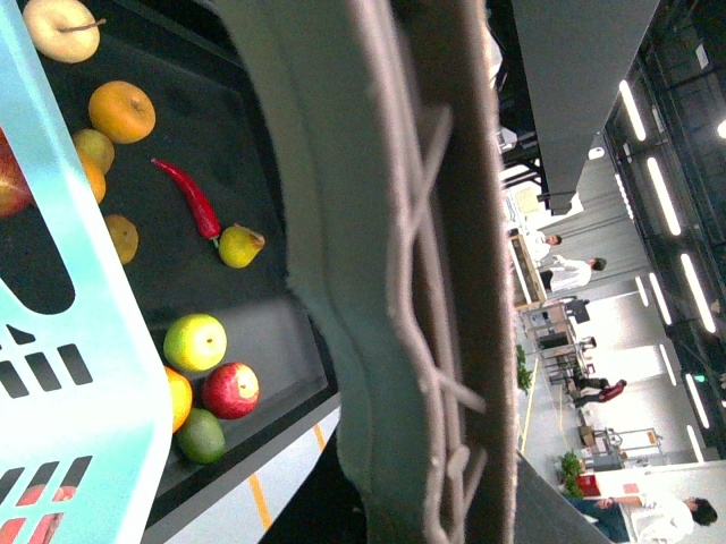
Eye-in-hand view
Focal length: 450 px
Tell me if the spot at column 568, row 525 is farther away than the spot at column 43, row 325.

no

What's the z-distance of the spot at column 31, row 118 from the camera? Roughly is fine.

8 inches

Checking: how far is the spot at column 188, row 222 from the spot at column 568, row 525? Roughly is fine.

28 inches

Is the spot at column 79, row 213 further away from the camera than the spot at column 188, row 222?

no

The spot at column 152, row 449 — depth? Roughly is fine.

9 inches

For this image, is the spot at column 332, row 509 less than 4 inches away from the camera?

yes

